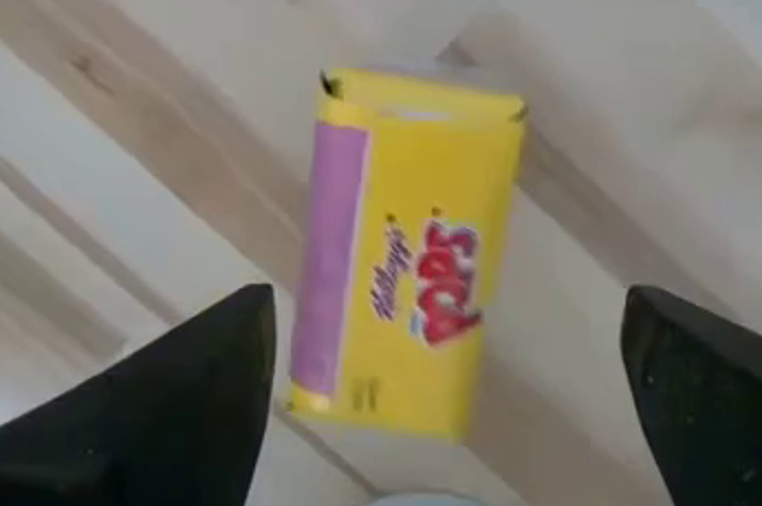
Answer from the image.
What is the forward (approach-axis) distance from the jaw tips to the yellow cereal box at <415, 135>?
Approx. 2.2 cm.
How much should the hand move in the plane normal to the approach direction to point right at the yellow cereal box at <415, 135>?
0.6 cm left and 2.2 cm up.
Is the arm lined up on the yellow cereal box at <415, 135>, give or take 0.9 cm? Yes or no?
No.
